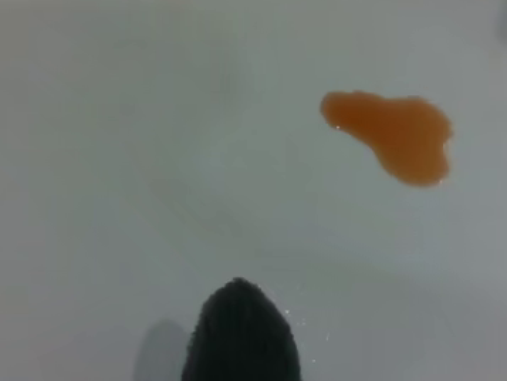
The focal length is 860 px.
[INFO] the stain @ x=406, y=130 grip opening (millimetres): 40
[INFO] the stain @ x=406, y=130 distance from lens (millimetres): 294
